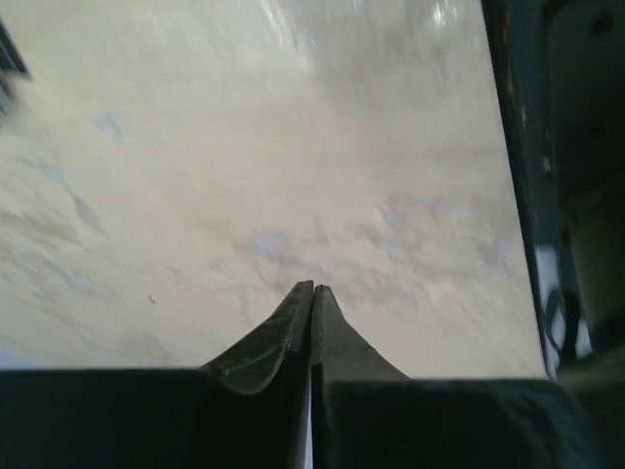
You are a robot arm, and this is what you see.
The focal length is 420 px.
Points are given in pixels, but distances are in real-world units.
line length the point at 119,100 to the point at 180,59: 1.7 inches
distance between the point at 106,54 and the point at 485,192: 7.0 inches
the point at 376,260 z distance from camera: 9.9 inches
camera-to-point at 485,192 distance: 7.7 inches
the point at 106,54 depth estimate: 7.1 inches
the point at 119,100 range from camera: 7.8 inches
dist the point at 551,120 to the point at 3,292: 18.6 inches
